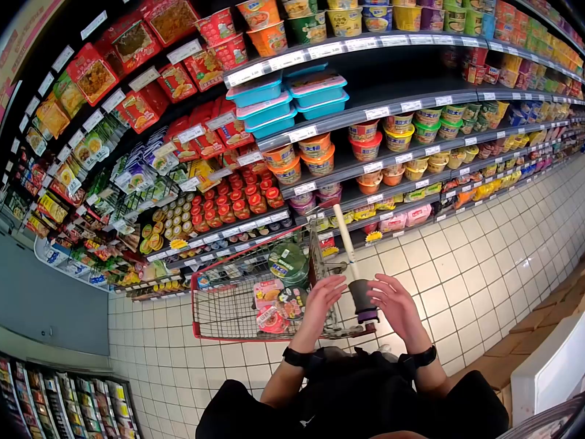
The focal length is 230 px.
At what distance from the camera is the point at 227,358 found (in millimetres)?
1551

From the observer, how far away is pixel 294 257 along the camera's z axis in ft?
2.999

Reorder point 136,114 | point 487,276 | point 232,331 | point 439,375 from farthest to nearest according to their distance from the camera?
point 487,276 → point 232,331 → point 136,114 → point 439,375

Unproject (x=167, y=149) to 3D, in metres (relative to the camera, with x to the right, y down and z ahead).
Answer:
(-0.457, -0.254, 0.710)

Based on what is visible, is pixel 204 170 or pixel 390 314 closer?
pixel 390 314

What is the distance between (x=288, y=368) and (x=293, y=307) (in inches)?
14.84

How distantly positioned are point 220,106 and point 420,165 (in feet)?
3.347

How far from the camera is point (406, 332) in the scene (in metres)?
0.398

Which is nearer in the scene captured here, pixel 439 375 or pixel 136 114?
pixel 439 375

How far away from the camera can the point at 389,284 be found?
18.30 inches

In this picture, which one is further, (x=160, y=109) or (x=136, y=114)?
(x=160, y=109)

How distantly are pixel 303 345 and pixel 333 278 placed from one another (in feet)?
0.604

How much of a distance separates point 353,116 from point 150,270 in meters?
1.833

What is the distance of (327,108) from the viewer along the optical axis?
69.6 centimetres

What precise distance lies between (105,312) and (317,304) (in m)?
3.062

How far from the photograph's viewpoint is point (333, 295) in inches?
21.67

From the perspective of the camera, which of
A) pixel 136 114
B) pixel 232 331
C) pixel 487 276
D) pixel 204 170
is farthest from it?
pixel 487 276

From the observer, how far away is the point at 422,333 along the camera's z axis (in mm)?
385

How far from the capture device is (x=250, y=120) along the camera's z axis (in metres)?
0.672

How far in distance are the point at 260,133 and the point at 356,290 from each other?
616 millimetres

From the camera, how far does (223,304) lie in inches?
50.96

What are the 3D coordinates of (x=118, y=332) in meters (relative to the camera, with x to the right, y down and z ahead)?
(-2.044, 1.318, 1.815)

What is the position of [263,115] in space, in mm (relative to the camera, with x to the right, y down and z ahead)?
(-94, -327, 658)
